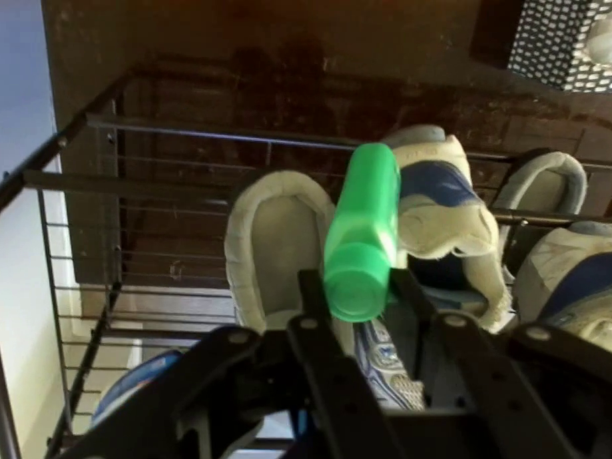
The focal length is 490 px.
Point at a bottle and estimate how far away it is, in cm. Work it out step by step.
Pixel: (364, 206)
Opposite edges: (328, 230), (396, 234)
Span in pixels = √((396 - 328)² + (234 - 230)²) = 68 px
Real span ≈ 2.4 cm
Distance from the camera = focal length × real span / span in pixels = 490 × 2.4 / 68 = 17.3 cm
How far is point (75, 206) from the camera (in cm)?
70.7
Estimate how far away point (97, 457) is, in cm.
8.4
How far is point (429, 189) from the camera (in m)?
0.299
